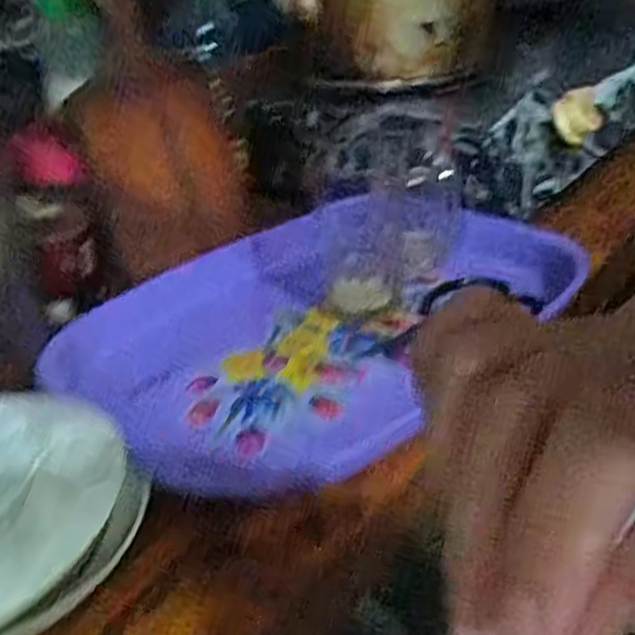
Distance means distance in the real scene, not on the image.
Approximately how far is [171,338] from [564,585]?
51.7 centimetres

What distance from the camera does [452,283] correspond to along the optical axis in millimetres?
637

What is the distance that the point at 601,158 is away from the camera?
0.803m

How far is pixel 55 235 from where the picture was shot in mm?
624

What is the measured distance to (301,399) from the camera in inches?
20.27

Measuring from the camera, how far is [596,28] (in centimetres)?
117.1

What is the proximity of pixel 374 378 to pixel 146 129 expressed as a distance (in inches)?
13.25

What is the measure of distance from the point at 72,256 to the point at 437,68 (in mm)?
414

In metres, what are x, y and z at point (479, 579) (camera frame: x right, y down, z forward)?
(0.028, 0.045, 0.120)

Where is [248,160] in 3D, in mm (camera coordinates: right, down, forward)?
(-69, -153, 750)

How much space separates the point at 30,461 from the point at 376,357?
27.1 centimetres

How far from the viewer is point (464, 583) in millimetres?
122

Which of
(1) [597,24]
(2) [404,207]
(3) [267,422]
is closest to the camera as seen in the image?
(3) [267,422]

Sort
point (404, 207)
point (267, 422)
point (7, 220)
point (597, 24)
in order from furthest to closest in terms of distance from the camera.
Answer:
1. point (597, 24)
2. point (404, 207)
3. point (7, 220)
4. point (267, 422)

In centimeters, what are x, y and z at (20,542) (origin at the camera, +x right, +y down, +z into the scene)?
(-14.4, 10.9, 34.0)

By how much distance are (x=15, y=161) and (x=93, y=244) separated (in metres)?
0.087

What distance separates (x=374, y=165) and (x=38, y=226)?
12.78 inches

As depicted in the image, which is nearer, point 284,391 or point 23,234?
point 284,391

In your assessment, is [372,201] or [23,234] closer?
[23,234]

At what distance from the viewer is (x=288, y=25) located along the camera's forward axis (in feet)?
2.607

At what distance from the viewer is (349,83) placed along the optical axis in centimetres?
77.6

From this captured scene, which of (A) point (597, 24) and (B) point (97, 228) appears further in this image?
(A) point (597, 24)

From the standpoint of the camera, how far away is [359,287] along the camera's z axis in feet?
2.082
